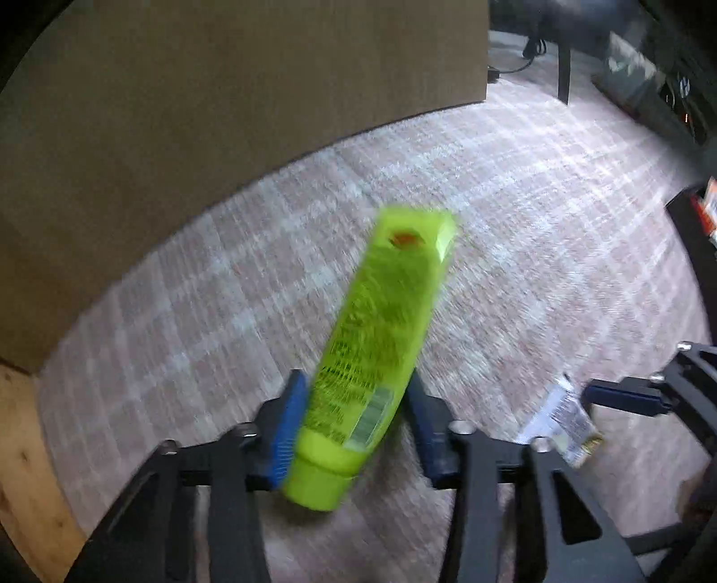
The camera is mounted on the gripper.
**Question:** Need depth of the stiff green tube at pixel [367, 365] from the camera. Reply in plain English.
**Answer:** The range from the camera to the stiff green tube at pixel [367, 365] is 8.5 centimetres.

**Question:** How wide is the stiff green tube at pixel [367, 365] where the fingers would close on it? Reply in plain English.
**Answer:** The estimated width of the stiff green tube at pixel [367, 365] is 3.0 centimetres.

